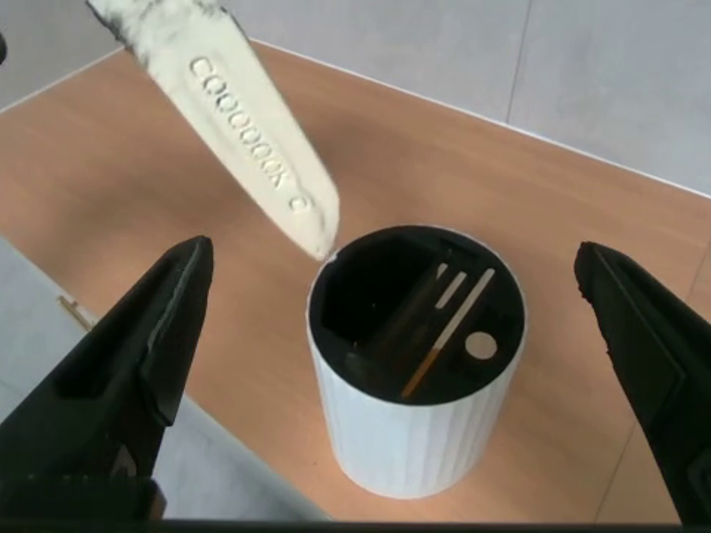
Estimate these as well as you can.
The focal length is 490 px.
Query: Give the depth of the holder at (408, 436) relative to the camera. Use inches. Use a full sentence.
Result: From the lens, the holder at (408, 436) is about 12.4 in away.
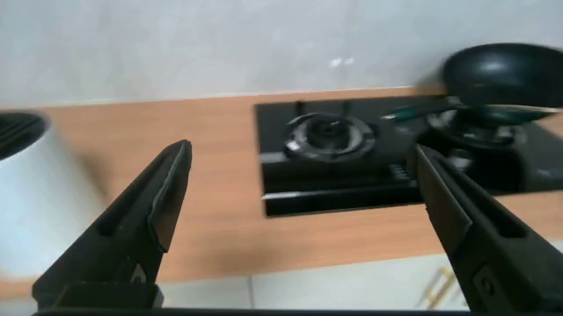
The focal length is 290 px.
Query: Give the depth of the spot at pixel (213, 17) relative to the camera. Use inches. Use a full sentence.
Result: From the lens, the spot at pixel (213, 17) is about 28.0 in away.
